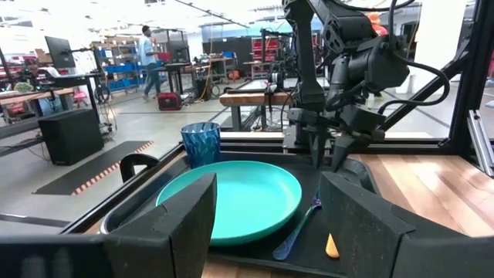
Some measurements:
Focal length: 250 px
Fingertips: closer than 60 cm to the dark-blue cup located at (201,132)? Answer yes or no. yes
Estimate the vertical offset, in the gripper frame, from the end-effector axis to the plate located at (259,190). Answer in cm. 21.0 down
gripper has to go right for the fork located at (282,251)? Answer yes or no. yes
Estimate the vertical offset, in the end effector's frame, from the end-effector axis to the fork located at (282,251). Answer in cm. 21.1 down
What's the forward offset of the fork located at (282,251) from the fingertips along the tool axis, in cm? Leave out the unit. 18.2
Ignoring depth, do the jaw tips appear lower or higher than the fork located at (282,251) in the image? higher
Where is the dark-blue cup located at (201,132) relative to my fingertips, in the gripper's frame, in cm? 11.1 to the left, 10.7 down, 40.7 forward
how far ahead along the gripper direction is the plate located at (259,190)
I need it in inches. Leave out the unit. 13.6
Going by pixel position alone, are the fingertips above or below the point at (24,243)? above
